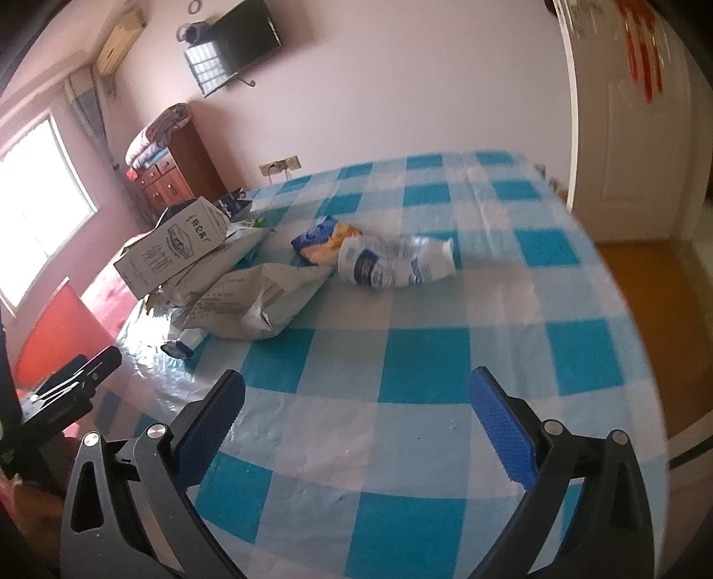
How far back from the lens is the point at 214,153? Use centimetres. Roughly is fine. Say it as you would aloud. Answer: one hundred seventy-one centimetres
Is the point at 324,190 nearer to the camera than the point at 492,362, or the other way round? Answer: the point at 492,362
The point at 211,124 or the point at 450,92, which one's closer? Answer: the point at 450,92
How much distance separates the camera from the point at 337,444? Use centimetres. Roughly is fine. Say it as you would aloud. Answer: fourteen centimetres
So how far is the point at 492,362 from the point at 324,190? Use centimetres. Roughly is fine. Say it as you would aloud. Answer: thirty-four centimetres
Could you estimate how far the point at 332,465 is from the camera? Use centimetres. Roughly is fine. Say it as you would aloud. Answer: fourteen centimetres
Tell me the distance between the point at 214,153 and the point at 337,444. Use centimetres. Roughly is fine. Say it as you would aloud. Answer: two hundred twenty-five centimetres
